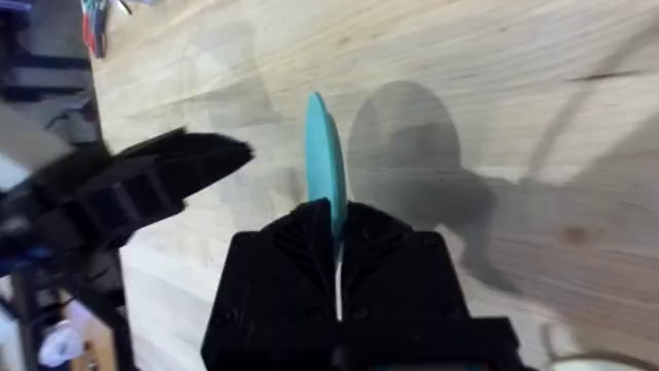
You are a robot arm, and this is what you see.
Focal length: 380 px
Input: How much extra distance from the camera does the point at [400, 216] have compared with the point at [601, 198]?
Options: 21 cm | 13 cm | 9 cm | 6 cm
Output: 9 cm
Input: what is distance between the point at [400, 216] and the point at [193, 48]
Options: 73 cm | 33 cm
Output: 33 cm
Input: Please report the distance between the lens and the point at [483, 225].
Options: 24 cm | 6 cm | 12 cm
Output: 24 cm
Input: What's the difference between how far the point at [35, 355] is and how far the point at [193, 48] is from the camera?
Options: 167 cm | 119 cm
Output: 119 cm
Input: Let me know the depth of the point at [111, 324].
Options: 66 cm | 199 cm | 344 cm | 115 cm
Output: 115 cm
